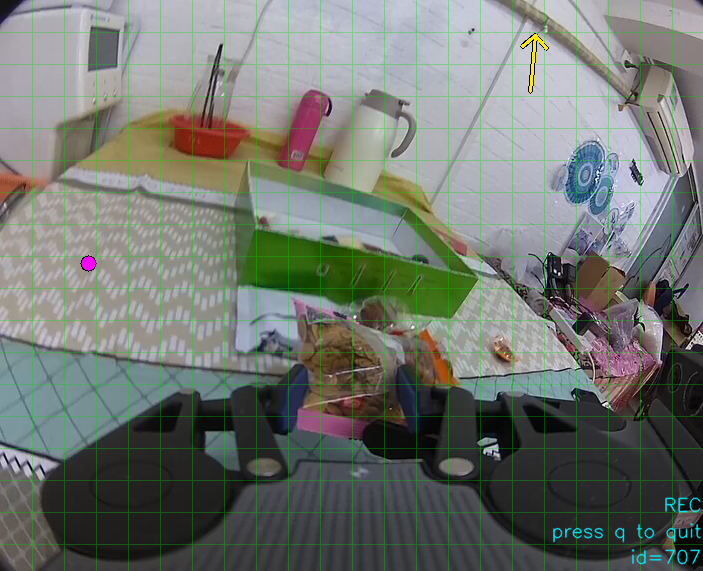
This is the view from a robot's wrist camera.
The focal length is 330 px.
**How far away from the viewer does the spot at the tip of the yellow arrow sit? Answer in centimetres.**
69.0 centimeters

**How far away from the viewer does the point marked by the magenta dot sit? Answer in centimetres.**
21.7 centimeters

